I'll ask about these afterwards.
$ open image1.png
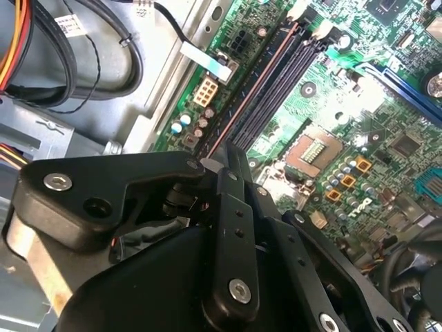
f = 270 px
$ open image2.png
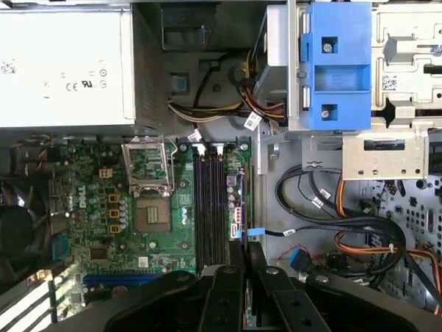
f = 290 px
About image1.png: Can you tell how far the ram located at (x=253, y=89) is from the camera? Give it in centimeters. Close to 17.3 centimetres.
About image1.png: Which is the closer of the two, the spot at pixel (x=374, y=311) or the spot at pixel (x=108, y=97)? The spot at pixel (x=374, y=311) is nearer the lens.
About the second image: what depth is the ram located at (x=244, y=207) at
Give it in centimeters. Around 34.1 centimetres.
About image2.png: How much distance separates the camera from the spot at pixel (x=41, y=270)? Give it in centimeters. About 32.7 centimetres.
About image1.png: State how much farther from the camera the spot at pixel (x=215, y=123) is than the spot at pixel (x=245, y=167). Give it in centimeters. Depth difference is 6.1 centimetres.
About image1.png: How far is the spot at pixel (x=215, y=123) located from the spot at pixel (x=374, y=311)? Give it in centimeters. It's about 15.3 centimetres.
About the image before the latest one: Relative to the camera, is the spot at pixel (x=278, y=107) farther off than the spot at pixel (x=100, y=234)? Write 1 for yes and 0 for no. 1
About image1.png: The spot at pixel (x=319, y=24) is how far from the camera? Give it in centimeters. It's 17.1 centimetres away.
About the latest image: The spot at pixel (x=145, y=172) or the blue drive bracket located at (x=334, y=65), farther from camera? That's the spot at pixel (x=145, y=172).
